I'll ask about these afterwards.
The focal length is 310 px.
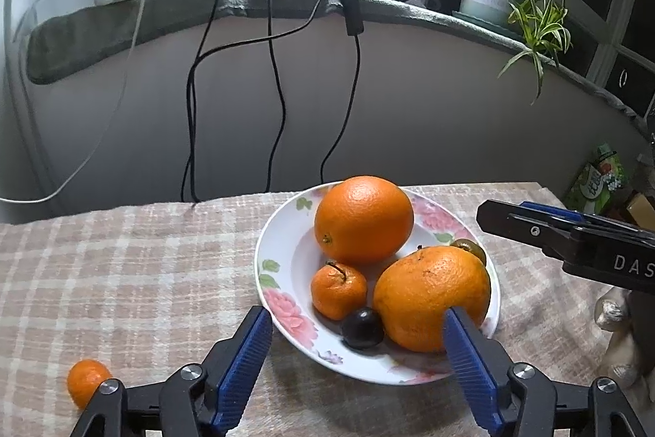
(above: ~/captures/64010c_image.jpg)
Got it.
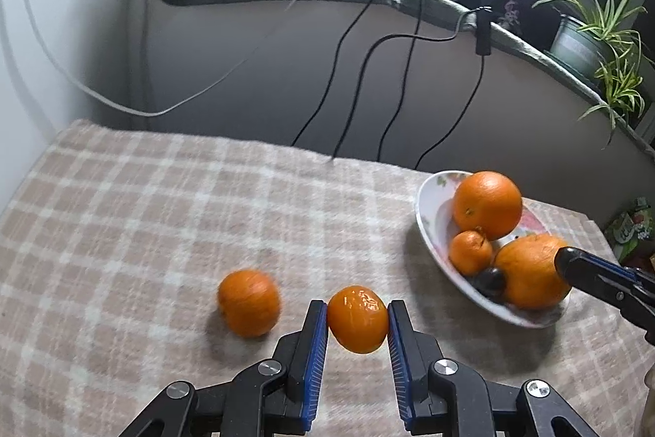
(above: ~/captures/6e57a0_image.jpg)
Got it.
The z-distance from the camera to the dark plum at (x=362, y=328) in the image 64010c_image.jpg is 17.1 cm.
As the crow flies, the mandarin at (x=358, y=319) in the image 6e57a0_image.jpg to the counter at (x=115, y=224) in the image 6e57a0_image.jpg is 19.8 cm.
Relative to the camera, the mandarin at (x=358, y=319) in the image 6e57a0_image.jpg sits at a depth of 11.3 cm.
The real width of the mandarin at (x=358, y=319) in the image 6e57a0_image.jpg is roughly 2.4 cm.
